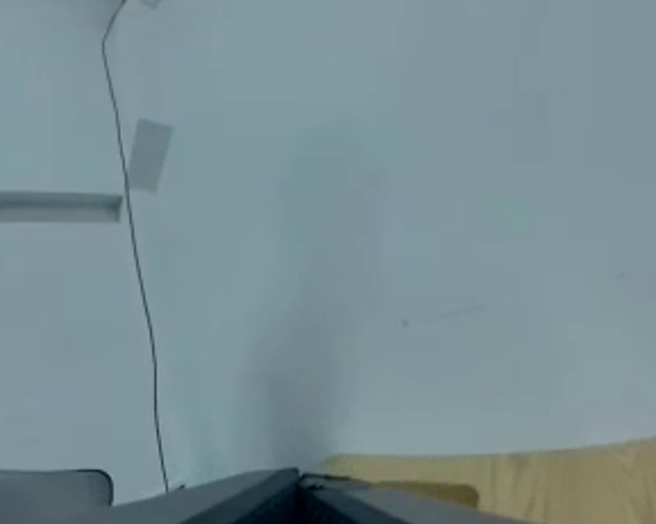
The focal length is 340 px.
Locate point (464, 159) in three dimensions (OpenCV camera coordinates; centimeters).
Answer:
(20.6, -15.6, 50.2)

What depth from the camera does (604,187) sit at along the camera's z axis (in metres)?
0.402

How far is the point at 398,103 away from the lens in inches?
21.67

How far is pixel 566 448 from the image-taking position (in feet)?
1.389

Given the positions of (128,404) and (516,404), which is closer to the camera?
(516,404)

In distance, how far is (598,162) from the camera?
405 millimetres

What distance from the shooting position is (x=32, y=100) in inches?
25.99

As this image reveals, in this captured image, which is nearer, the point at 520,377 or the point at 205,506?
the point at 205,506

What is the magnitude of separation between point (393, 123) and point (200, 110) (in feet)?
1.674

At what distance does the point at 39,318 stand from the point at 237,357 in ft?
1.562

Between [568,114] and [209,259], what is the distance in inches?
29.64

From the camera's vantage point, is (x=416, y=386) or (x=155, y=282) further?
(x=155, y=282)

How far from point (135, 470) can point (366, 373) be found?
2.073 ft

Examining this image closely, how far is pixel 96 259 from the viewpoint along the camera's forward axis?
0.774m

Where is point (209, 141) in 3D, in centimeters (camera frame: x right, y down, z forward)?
(-27.9, -29.6, 78.6)

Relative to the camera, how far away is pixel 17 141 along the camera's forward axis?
61.2cm

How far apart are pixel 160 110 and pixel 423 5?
0.698m

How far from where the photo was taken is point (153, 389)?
2.570ft

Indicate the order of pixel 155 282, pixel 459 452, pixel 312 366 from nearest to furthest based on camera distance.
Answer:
pixel 459 452 < pixel 312 366 < pixel 155 282

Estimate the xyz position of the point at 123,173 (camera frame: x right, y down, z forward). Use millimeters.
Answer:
(-531, -246, 809)

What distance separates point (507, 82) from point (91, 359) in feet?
3.251

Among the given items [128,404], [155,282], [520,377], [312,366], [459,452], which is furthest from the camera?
[155,282]

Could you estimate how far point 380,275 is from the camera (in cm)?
58.0
